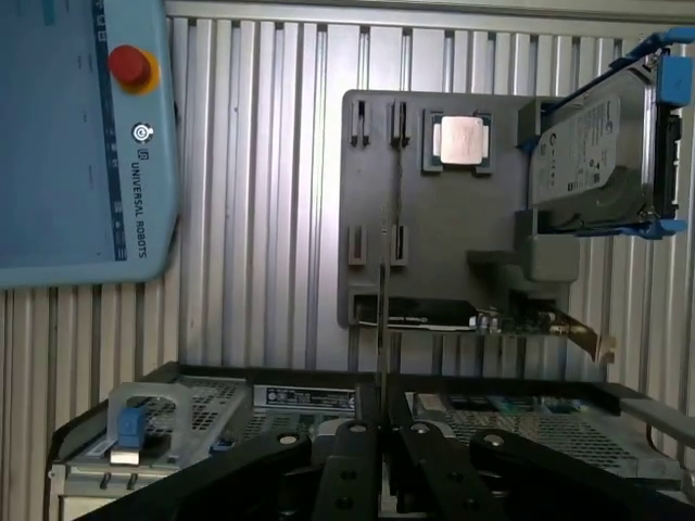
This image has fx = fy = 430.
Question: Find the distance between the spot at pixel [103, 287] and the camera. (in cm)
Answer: 38.9cm

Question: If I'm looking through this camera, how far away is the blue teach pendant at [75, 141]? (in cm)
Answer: 35.8cm

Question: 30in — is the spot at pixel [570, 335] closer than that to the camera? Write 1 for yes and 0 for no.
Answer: 1

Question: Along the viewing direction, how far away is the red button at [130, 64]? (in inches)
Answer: 13.0in

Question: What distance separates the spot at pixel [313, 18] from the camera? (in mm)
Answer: 394mm

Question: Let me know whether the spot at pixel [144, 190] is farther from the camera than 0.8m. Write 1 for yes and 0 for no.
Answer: 0

